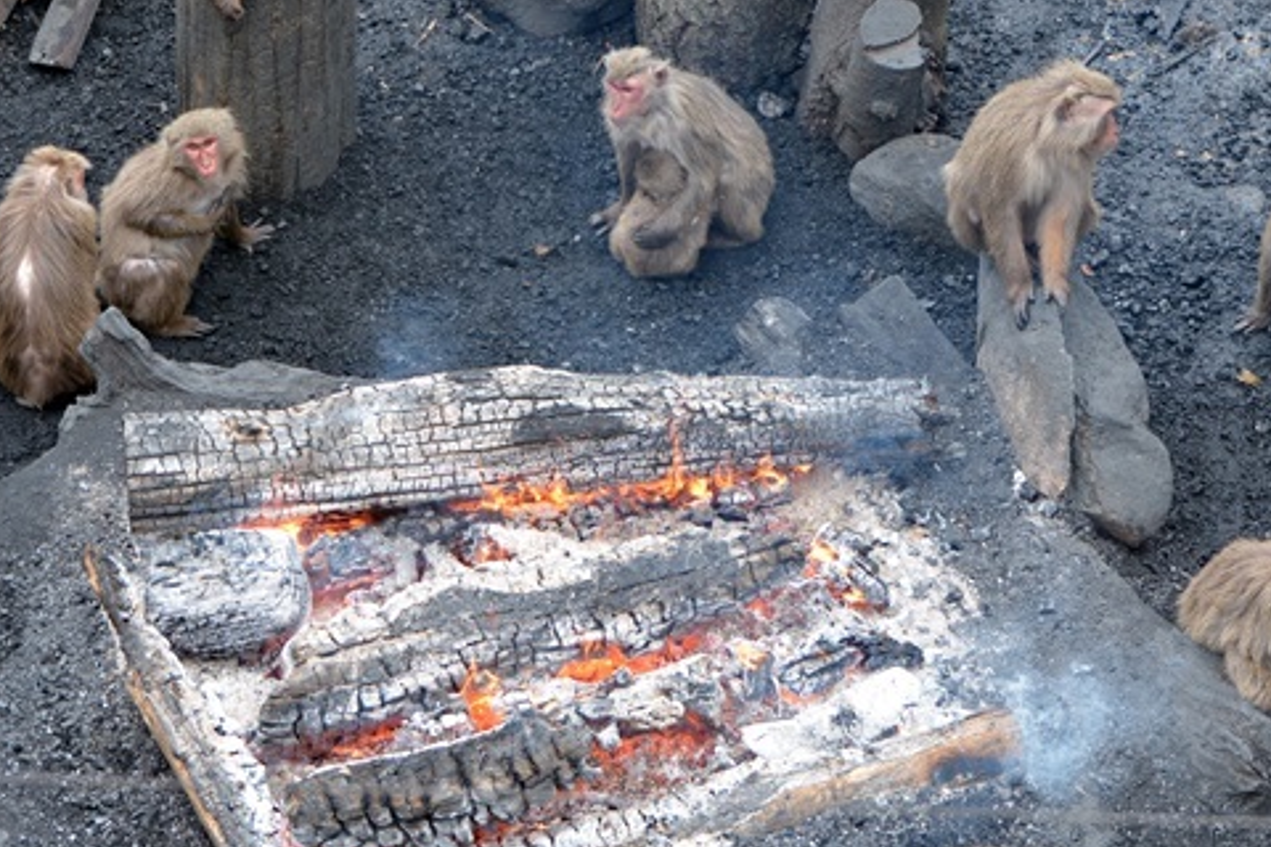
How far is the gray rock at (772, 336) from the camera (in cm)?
855.5
